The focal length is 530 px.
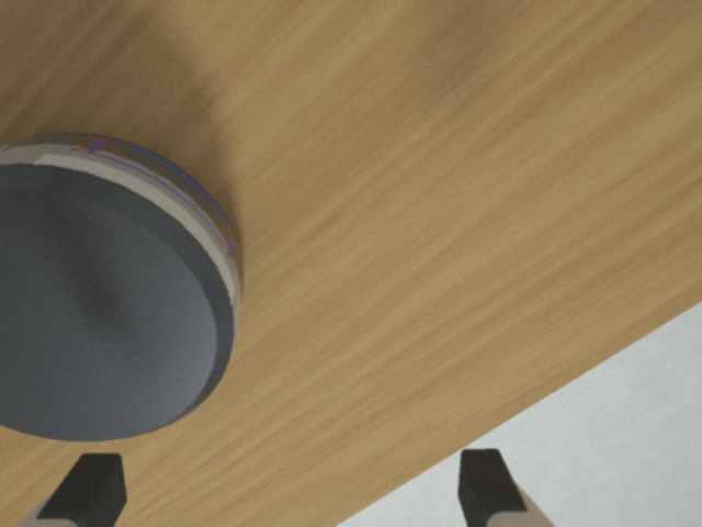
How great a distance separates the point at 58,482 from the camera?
8.19 inches

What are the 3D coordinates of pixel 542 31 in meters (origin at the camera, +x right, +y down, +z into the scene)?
(0.051, -0.061, 0.140)

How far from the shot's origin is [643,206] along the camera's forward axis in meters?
0.168

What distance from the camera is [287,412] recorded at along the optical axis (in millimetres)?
199

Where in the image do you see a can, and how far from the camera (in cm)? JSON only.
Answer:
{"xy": [109, 289], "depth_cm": 12.8}

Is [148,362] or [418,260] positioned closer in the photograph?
[148,362]

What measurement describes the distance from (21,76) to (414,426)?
0.564ft

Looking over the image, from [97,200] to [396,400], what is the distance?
128mm

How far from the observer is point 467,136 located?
152 mm

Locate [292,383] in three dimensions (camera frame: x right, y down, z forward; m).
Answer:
(-0.021, 0.044, 0.192)

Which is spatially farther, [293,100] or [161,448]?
[161,448]

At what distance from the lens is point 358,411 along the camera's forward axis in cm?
20.1

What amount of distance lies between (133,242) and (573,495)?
1.810 meters

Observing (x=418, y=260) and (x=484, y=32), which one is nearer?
(x=484, y=32)

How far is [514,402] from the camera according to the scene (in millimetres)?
205

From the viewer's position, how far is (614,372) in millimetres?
1384

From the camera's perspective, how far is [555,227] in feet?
0.554

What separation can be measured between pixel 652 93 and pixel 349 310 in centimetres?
11.1
